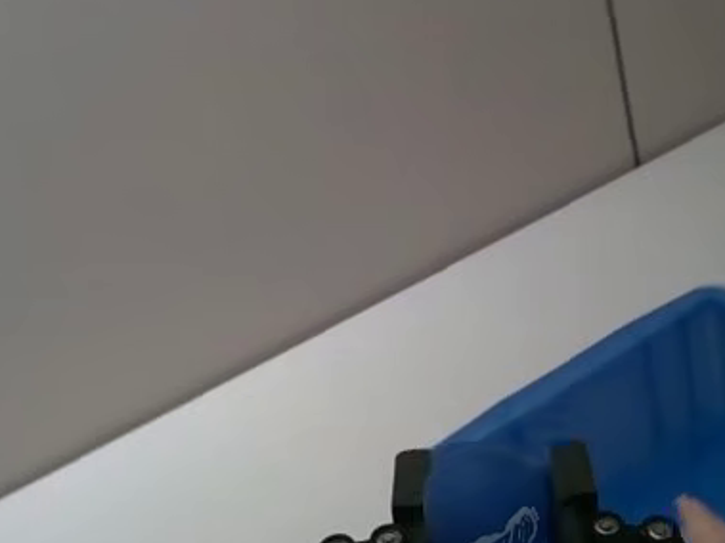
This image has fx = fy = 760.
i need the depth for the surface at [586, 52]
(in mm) 571
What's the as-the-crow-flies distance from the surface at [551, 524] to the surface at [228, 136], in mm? 374
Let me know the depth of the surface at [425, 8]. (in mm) 508
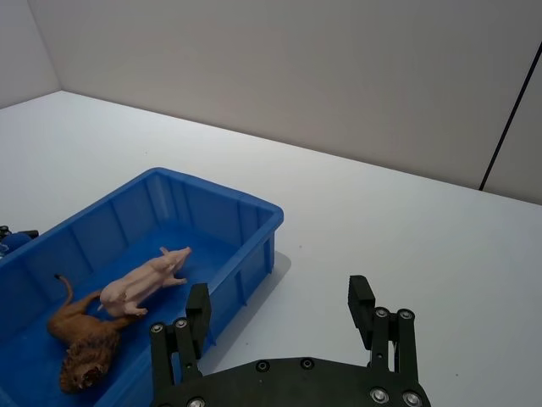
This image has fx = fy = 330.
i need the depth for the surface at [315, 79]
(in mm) 498
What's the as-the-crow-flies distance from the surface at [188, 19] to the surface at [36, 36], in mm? 450
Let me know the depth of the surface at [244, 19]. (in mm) 502
